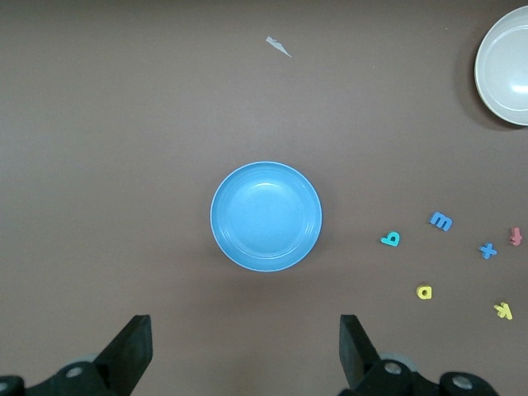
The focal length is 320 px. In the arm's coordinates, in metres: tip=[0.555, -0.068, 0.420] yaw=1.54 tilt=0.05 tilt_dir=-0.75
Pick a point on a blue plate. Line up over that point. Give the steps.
Blue plate: pixel (266, 214)
Spot straight below the gripper: (268, 207)
Gap right in the picture ≈ -0.002 m
Gap up in the picture ≈ -0.012 m
Picture right, in the arm's axes = (cos(yaw), sin(yaw)) = (cos(1.54), sin(1.54)) = (0.031, 1.000)
Picture up, in the arm's axes = (-sin(yaw), cos(yaw)) = (-1.000, 0.031)
Move = gap right * picture right + gap up * picture up = -0.002 * (0.031, 1.000) + (-0.012) * (-1.000, 0.031) = (0.012, -0.002) m
Goal = tip + move = (0.555, -0.068) + (0.012, -0.002) = (0.567, -0.070) m
Distance to move = sqrt(0.012^2 + (-0.002)^2) = 0.012 m
Already lined up (within 0.02 m)? 0.012 < 0.02, so yes
